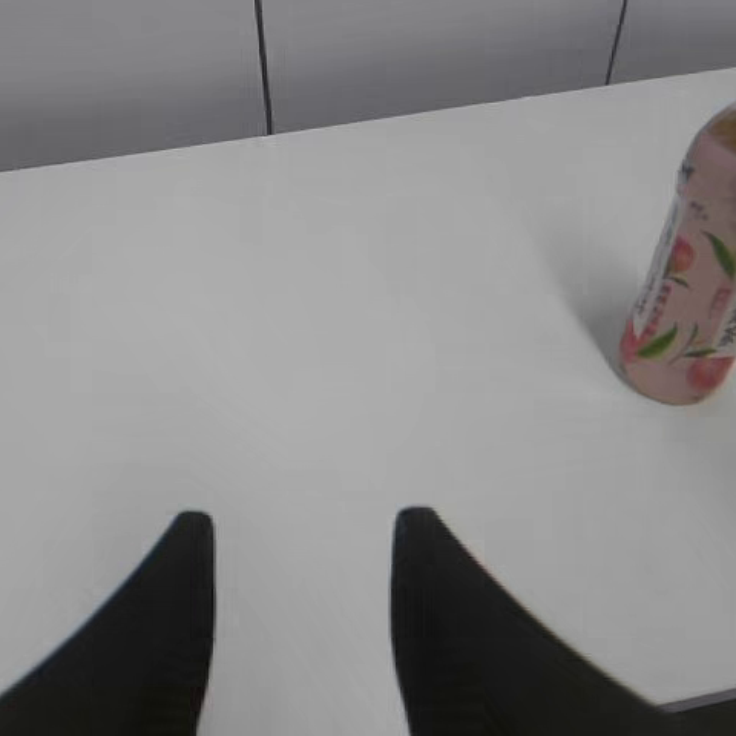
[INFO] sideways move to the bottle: right 21.7cm
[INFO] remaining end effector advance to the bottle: 28.6cm
